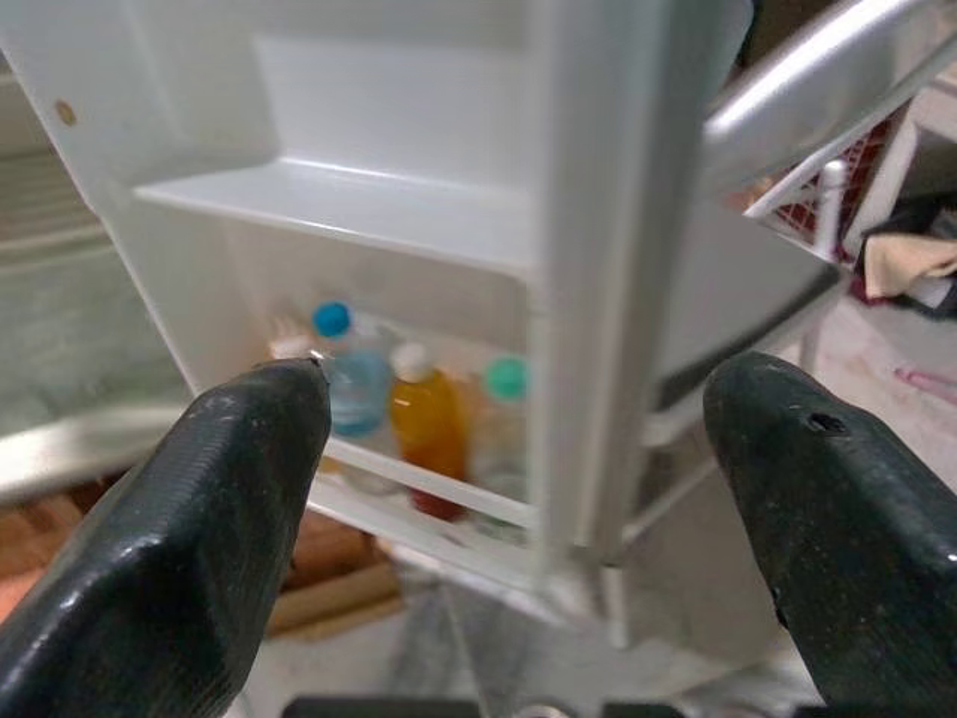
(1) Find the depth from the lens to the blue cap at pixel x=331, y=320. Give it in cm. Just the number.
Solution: 49.5
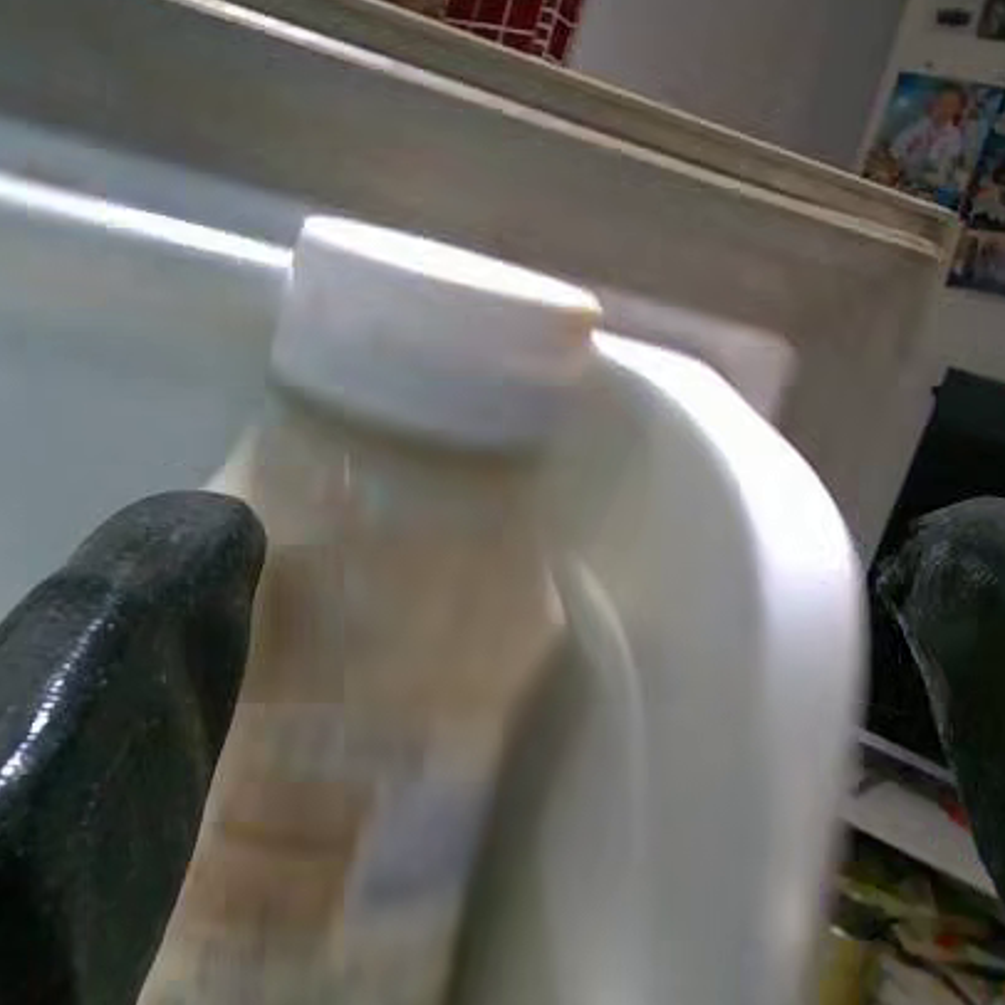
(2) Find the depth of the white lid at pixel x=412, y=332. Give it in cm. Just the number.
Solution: 10.7
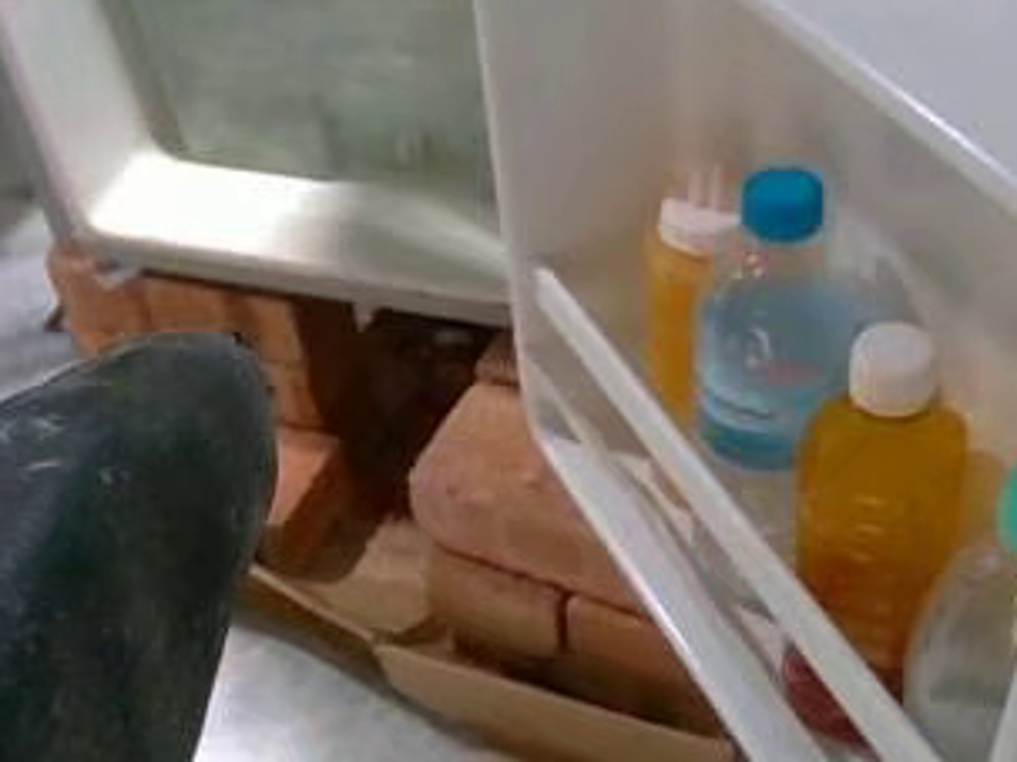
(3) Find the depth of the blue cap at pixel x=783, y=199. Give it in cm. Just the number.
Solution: 48.4
